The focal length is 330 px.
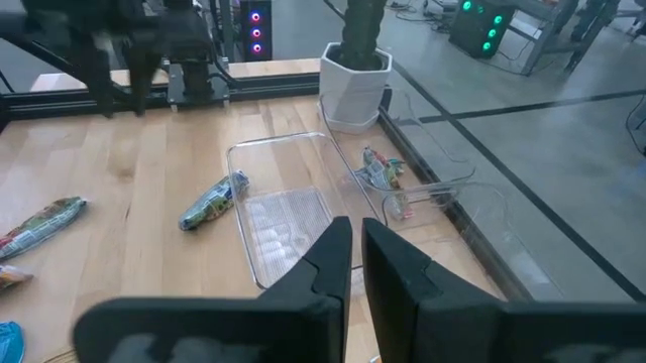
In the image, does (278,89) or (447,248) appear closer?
(447,248)

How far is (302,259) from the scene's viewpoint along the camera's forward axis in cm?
7.4

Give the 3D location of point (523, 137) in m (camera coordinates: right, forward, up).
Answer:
(1.545, 2.490, 0.324)

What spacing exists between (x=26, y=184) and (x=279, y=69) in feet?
1.940

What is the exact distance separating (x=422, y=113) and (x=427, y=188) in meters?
2.347

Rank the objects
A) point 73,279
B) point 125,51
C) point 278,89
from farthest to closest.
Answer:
1. point 278,89
2. point 73,279
3. point 125,51

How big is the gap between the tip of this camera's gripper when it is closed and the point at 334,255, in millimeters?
34

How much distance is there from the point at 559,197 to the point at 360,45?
6.568 feet

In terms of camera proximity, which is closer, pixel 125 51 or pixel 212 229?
pixel 125 51

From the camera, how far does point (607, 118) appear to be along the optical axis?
283.3cm

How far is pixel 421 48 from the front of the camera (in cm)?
379.6

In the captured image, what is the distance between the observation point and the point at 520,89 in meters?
3.144

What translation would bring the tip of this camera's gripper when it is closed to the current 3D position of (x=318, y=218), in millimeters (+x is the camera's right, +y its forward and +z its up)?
(-18, 413, -43)

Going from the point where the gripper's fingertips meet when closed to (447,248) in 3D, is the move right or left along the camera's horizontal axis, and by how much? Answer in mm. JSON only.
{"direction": "right", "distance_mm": 181}

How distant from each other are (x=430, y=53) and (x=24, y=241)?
12.982ft

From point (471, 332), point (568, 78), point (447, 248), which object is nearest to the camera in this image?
point (471, 332)

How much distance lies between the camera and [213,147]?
63.2cm

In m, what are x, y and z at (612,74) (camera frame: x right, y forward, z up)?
(3.262, 3.630, 1.191)

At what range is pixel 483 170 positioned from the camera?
2.140 meters

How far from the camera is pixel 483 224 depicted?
50.5 centimetres

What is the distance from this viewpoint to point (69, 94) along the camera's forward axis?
2.249ft

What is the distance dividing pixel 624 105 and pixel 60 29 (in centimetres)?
417.8

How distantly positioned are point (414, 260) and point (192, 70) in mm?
716

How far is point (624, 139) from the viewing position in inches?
101.33

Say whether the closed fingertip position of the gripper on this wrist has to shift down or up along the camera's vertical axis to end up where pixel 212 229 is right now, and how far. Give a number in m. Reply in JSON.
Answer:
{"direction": "down", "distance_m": 0.056}

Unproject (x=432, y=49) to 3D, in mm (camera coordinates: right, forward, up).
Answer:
(1282, 3792, 1521)

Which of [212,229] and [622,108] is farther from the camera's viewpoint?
[622,108]
